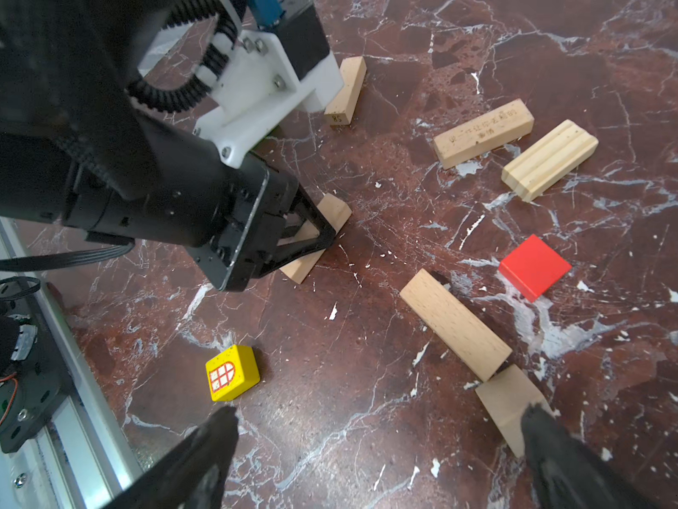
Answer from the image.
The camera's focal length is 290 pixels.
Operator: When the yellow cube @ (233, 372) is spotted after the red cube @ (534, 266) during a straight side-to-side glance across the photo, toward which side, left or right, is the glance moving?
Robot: left
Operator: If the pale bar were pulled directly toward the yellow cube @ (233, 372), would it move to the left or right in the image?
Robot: left
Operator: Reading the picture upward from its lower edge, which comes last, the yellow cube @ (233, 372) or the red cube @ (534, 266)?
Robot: the red cube
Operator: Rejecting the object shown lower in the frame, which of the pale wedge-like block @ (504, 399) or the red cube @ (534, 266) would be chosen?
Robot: the red cube
